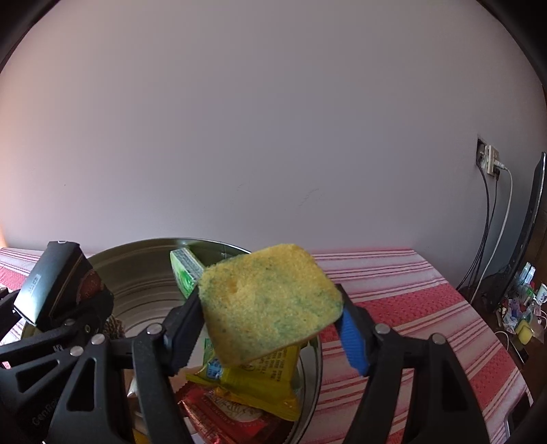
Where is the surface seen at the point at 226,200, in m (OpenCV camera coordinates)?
(-0.059, -0.045, 0.290)

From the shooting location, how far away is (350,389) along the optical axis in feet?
0.448

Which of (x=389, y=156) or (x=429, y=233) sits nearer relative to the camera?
(x=389, y=156)

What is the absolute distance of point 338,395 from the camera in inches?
5.21

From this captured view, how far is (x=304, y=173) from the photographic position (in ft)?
0.933

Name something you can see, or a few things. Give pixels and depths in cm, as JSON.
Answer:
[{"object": "striped cloth", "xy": [410, 301], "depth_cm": 23.6}]

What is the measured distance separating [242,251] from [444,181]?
43.1cm

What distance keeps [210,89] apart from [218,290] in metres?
0.249

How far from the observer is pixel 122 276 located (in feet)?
0.689

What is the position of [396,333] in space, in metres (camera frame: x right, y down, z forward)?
(0.053, 0.041, 0.067)

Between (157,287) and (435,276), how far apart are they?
448 mm

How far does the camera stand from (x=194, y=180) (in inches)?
10.65

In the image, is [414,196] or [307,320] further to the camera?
[414,196]

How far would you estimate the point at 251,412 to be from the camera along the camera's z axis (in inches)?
3.12

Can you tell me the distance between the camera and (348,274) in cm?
29.7

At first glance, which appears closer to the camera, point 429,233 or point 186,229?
point 186,229

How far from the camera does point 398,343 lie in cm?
6.1

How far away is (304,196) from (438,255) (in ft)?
1.395
